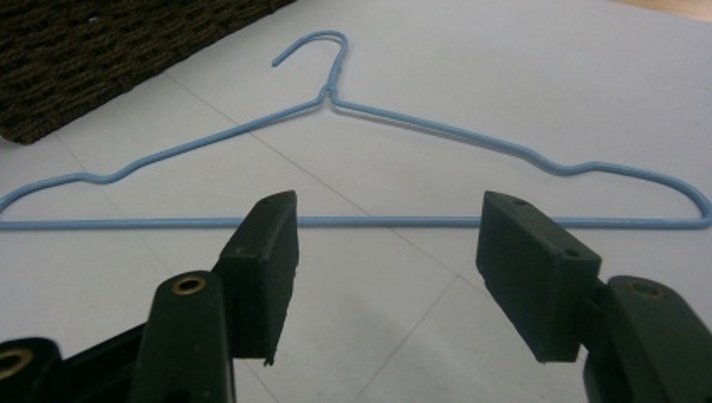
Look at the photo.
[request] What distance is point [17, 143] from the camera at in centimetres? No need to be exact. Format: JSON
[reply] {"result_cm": 26}
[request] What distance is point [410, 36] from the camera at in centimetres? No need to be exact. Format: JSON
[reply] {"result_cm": 30}
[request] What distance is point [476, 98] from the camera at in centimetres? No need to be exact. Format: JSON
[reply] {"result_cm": 25}
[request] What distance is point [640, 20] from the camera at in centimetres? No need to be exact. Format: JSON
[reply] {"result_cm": 29}
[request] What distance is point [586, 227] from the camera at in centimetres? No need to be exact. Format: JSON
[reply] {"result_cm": 18}
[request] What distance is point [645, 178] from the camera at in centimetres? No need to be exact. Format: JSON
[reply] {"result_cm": 20}
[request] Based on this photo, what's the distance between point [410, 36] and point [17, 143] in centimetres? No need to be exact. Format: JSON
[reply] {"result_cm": 31}
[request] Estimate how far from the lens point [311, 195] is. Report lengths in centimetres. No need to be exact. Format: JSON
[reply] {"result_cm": 21}
